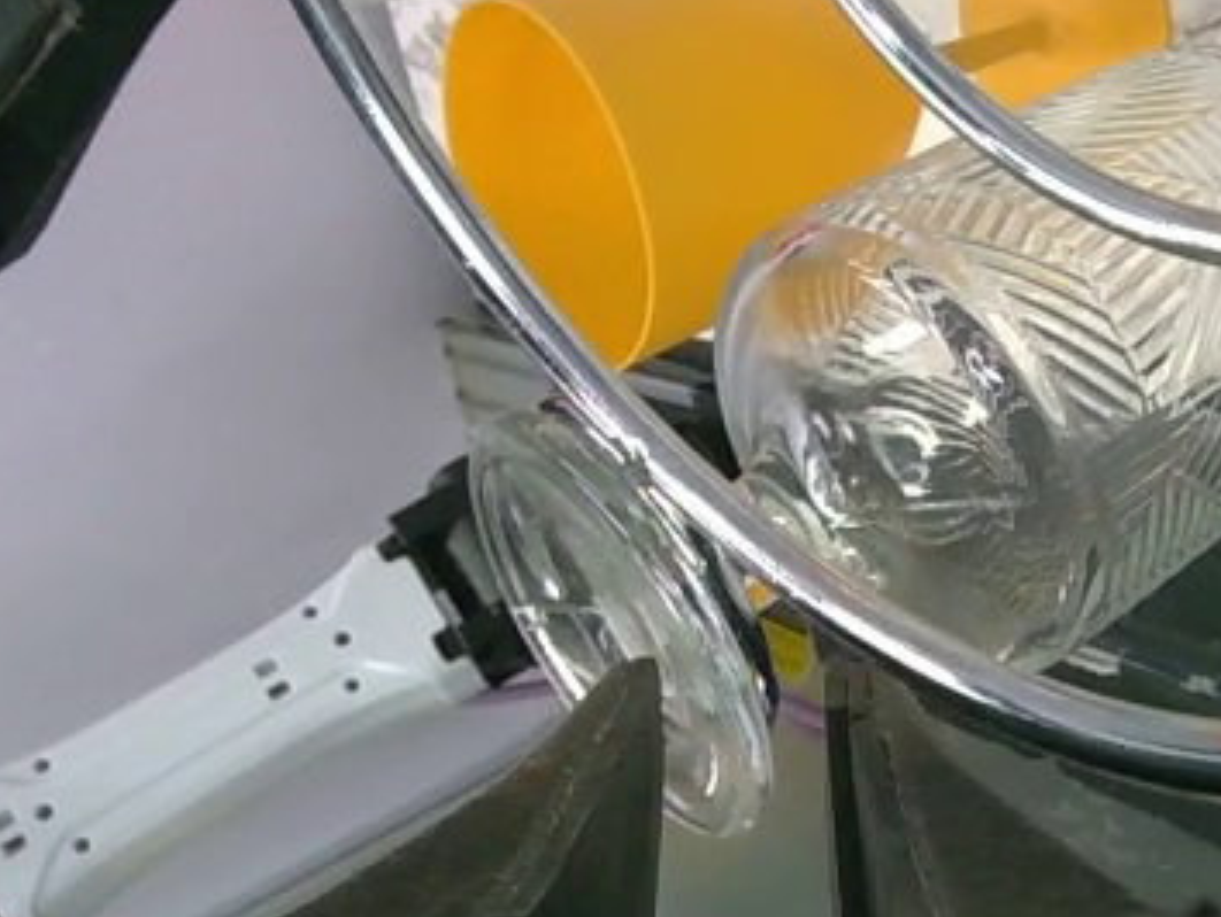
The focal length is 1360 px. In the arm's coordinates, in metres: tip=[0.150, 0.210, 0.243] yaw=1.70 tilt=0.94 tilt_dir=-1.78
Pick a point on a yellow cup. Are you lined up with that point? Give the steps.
Yellow cup: at (650, 112)
Where the gripper would land if lowered vertically: (924, 602)
Gap right in the image ≈ -0.130 m
Gap up in the image ≈ 0.019 m
Image right, in the arm's axes = (cos(yaw), sin(yaw)) = (cos(1.70), sin(1.70)) = (-0.129, 0.992)
Image up, in the arm's axes = (-sin(yaw), cos(yaw)) = (-0.992, -0.129)
Move = gap right × image right + gap up × image up = -0.130 × (-0.129, 0.992) + 0.019 × (-0.992, -0.129) = (-0.002, -0.131) m
New position = tip + move = (0.150, 0.210) + (-0.002, -0.131) = (0.148, 0.079) m
Length of the move = √((-0.002)² + (-0.131)²) = 0.131 m
Lined up (within 0.02 m)? 0.131 ≥ 0.02, so no
